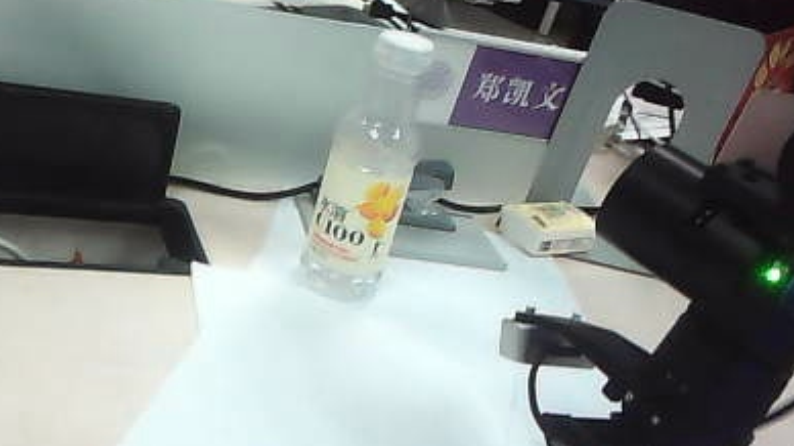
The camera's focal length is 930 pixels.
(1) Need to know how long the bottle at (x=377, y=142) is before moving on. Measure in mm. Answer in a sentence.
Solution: The real-world length of the bottle at (x=377, y=142) comes to approximately 204 millimetres.
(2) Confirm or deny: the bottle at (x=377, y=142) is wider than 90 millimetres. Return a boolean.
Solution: false
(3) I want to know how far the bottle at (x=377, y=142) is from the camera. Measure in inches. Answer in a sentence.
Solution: The estimated depth of the bottle at (x=377, y=142) from the camera is 26.1 inches.
